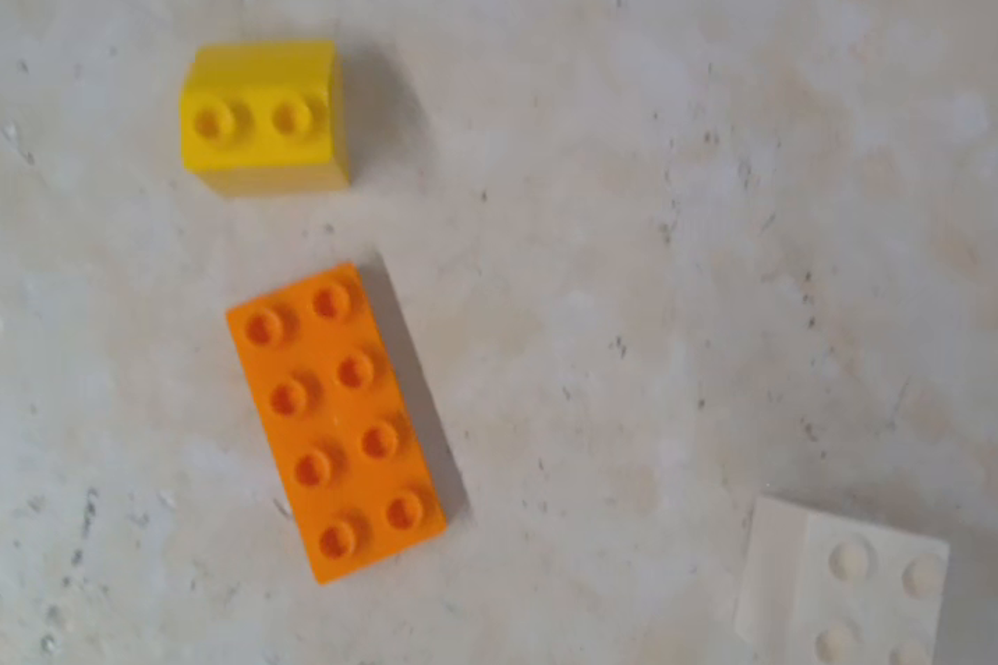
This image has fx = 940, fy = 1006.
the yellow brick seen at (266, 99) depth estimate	8.0 in
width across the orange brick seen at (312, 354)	1.2 in
